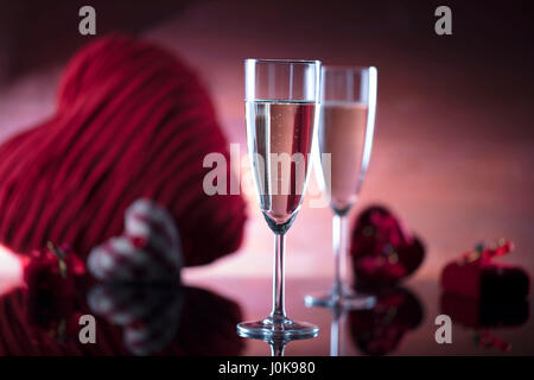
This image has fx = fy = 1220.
(1) From where the camera sits, does the glass base at (277, 329) lie nearer than the surface at (509, 145)? (Y/N)
Solution: Y
(2) So how far is the glass base at (277, 329) from the glass stem at (278, 280)? (in cm)
Solution: around 3.7 cm
(3) How far is the champagne flute at (280, 166) from where the picture was taken? (in cm)
Solution: around 88.5 cm
(4) From where the camera stands, is the small red gift box at (485, 274) or the surface at (53, 223) closer?
Solution: the small red gift box at (485, 274)
(5) Estimate the distance from the camera to the glass stem at (278, 280). (in cm)
Solution: around 90.7 cm
(6) The surface at (96, 93) — depth? (in cm)
Solution: around 133.5 cm
